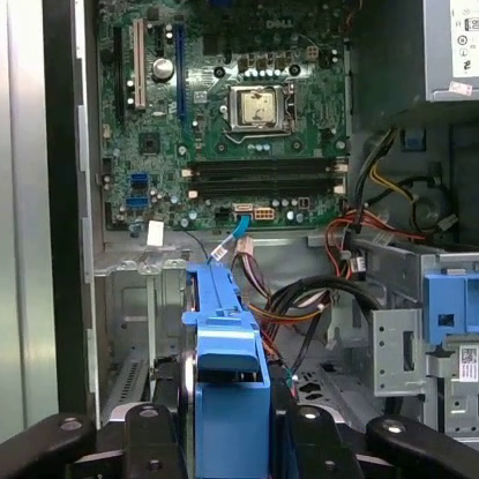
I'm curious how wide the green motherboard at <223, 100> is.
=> Something like 9.6 inches.
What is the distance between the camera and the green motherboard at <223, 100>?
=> Looks like 18.0 inches.
